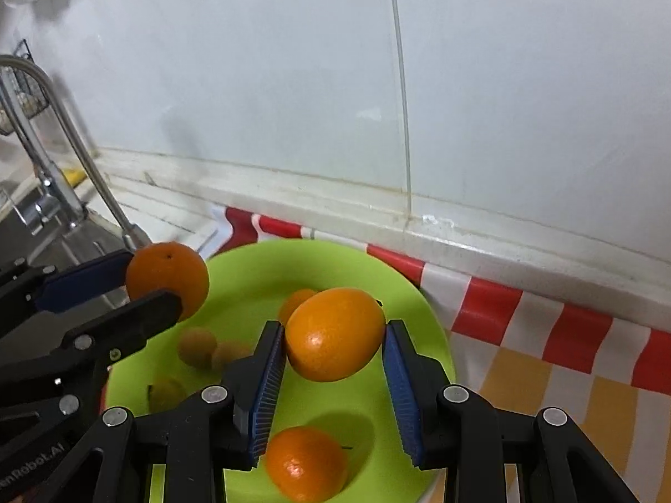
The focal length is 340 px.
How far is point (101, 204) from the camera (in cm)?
41.8
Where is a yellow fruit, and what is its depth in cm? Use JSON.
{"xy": [333, 335], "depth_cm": 10.7}
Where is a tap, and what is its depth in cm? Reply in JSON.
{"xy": [59, 198], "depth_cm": 38.5}
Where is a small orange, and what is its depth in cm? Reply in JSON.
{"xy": [305, 461], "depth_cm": 12.2}
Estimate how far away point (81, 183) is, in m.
0.497
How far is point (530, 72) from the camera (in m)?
0.122
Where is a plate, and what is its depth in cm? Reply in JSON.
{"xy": [376, 476], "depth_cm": 13.4}
